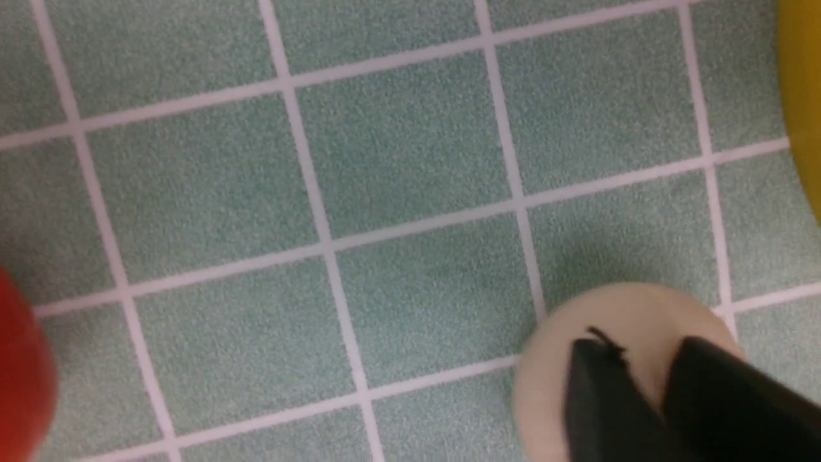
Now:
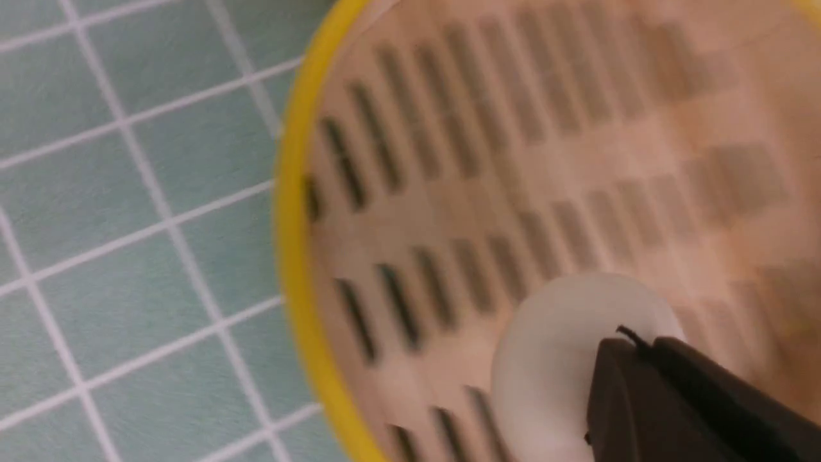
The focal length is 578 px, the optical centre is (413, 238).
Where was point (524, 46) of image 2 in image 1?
out of view
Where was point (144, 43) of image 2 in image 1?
out of view
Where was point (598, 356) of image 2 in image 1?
on the gripper
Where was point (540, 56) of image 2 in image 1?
out of view
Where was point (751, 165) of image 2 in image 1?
out of view
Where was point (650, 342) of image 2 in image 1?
on the gripper
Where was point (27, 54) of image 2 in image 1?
out of view
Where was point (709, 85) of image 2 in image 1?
out of view
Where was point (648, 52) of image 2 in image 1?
out of view
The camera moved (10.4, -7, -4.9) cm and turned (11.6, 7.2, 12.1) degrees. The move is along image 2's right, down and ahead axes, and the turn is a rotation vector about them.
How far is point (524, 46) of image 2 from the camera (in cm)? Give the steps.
Same point in image 1: out of view, so can't triangulate
Estimated depth ≈ 21.8 cm
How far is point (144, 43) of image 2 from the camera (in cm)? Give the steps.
Same point in image 1: out of view, so can't triangulate
Estimated depth ≈ 21.4 cm
